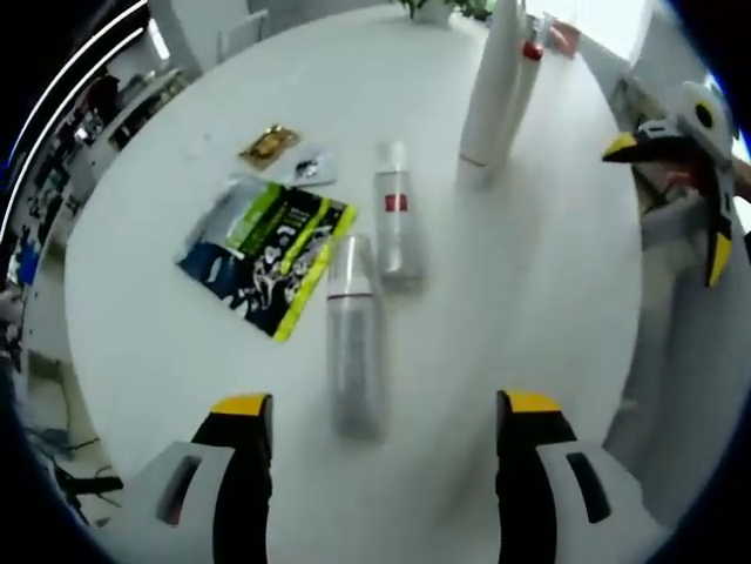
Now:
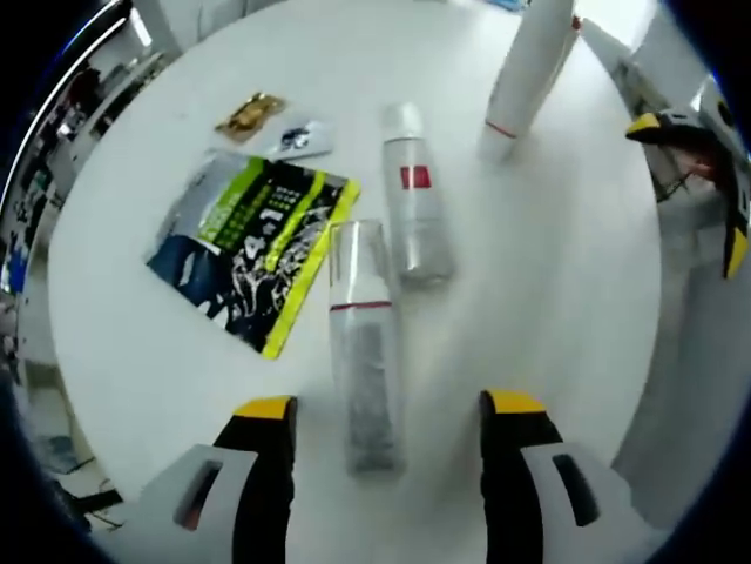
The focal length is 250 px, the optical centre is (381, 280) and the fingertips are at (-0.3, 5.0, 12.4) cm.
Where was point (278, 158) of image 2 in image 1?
[293, 185]
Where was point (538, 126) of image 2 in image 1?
[515, 155]
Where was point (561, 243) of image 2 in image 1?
[530, 257]
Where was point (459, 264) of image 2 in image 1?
[432, 272]
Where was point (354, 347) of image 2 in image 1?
[343, 326]
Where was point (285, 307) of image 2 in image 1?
[294, 301]
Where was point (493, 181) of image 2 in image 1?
[469, 205]
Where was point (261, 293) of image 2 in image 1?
[275, 290]
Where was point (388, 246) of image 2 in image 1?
[374, 254]
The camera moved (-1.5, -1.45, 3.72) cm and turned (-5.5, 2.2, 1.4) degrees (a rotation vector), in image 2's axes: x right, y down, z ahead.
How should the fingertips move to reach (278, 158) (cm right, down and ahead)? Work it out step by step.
Same point in image 1: (293, 185)
Lens distortion: too large to triangulate
Depth: about 16.0 cm
Right of the camera: about -7.7 cm
Down from the camera: about -9.2 cm
From the fingertips = (right, down, depth) - fingertips = (-7.7, -9.2, 16.0) - (-0.3, 5.0, 12.4) = (-7.4, -14.2, 3.6) cm
Between the fingers? no
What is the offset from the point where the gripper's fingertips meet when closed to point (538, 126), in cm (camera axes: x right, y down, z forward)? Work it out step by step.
Same point in image 1: (515, 155)
Lens distortion: too large to triangulate
Depth: about 17.4 cm
Right of the camera: about 15.4 cm
Down from the camera: about -15.2 cm
From the fingertips = (right, down, depth) - fingertips = (15.4, -15.2, 17.4) - (-0.3, 5.0, 12.4) = (15.7, -20.2, 5.0) cm
Between the fingers? no
